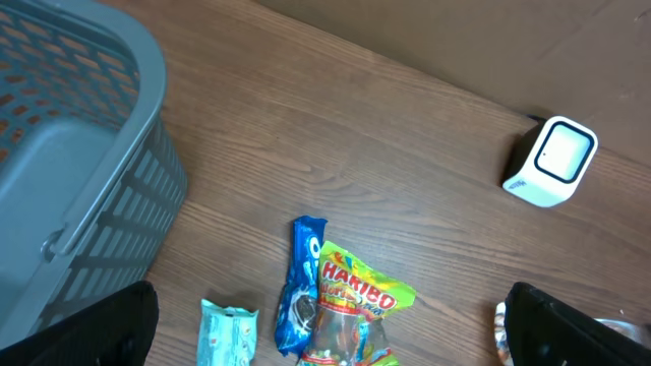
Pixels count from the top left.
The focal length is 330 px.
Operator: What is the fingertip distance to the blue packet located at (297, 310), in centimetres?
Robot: 37.3 centimetres
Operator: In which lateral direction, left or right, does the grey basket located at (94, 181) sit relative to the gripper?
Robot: left
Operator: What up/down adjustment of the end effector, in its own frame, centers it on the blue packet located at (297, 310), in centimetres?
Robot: 27.3 centimetres down
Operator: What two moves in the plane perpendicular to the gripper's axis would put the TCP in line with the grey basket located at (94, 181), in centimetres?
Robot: 15.6 centimetres left, then 2.2 centimetres down
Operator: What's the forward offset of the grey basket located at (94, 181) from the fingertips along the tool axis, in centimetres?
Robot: 12.7 centimetres
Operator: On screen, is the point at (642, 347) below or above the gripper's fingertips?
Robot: below
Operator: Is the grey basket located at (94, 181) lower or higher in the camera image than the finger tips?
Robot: higher
